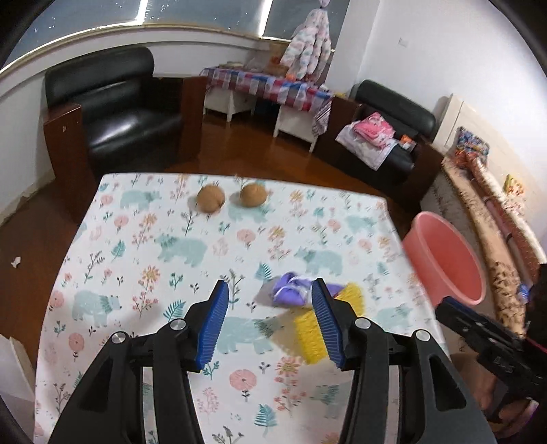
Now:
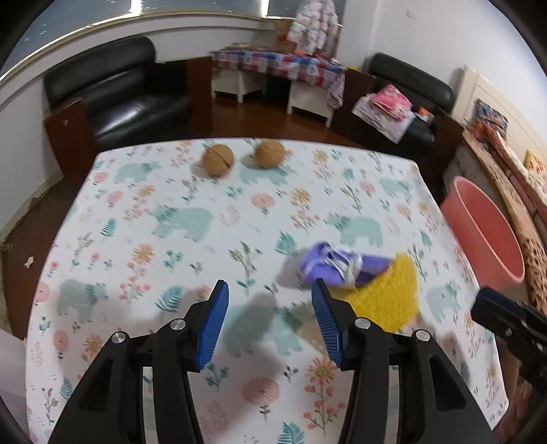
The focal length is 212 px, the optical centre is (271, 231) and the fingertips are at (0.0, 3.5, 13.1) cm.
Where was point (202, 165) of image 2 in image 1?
[197, 201]
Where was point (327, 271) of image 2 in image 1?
[292, 294]
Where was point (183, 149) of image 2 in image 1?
[181, 183]
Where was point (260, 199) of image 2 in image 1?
[244, 234]
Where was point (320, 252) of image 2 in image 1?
[288, 279]
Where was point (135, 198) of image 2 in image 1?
[141, 224]
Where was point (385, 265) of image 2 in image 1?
[337, 291]
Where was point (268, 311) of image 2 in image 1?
[249, 322]
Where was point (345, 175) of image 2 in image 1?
[315, 214]
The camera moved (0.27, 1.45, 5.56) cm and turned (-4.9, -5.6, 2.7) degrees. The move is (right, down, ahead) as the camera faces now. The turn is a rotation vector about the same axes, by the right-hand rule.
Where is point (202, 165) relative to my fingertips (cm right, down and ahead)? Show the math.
In image 1: (197, 201)
Lens distortion: too large to triangulate
Depth by eye: about 21.4 cm
Right of the camera: about -7.6 cm
Down from the camera: about -7.2 cm
From the fingertips = (right, down, depth) - fingertips = (-7.6, -7.2, 21.4) - (0.0, 3.5, 13.1) = (-7.6, -10.7, 8.3) cm
If I closed now, would that point be between the fingertips? no
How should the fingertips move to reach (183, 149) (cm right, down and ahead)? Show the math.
In image 1: (181, 183)
Lens distortion: too large to triangulate
Depth by eye: about 24.4 cm
Right of the camera: about -11.5 cm
Down from the camera: about -10.8 cm
From the fingertips = (right, down, depth) - fingertips = (-11.5, -10.8, 24.4) - (0.0, 3.5, 13.1) = (-11.5, -14.3, 11.3) cm
If I closed now, would that point be between the fingertips? no
